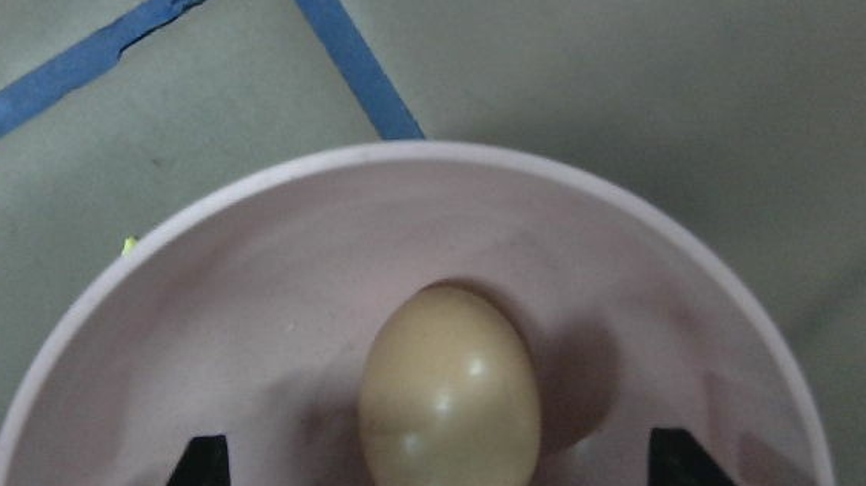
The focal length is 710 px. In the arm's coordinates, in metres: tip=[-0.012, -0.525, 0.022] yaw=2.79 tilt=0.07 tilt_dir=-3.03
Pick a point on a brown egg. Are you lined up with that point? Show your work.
Brown egg: at (450, 411)
Spot straight below the gripper: (433, 453)
Error right in the image: about 0.003 m
Error up in the image: about 0.011 m
Image right, in the arm's axes = (cos(yaw), sin(yaw)) = (cos(2.79), sin(2.79)) = (-0.939, 0.344)
Image up, in the arm's axes = (-sin(yaw), cos(yaw)) = (-0.344, -0.939)
Move = error right * image right + error up * image up = 0.003 * (-0.939, 0.344) + 0.011 * (-0.344, -0.939) = (-0.007, -0.009) m
Target = tip + move = (-0.012, -0.525) + (-0.007, -0.009) = (-0.019, -0.534) m
Distance to move = sqrt((-0.007)^2 + (-0.009)^2) = 0.011 m
Lined up (within 0.02 m)? 0.011 < 0.02, so yes
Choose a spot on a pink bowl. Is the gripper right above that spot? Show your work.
Pink bowl: at (267, 287)
Spot straight below the gripper: (433, 453)
Error right in the image: about -0.038 m
Error up in the image: about 0.036 m
Image right, in the arm's axes = (cos(yaw), sin(yaw)) = (cos(2.79), sin(2.79)) = (-0.939, 0.344)
Image up, in the arm's axes = (-sin(yaw), cos(yaw)) = (-0.344, -0.939)
Move = error right * image right + error up * image up = -0.038 * (-0.939, 0.344) + 0.036 * (-0.344, -0.939) = (0.023, -0.047) m
Target = tip + move = (-0.012, -0.525) + (0.023, -0.047) = (0.011, -0.572) m
Distance to move = sqrt(0.023^2 + (-0.047)^2) = 0.052 m
Lined up (within 0.02 m)? 0.052 >= 0.02, so no
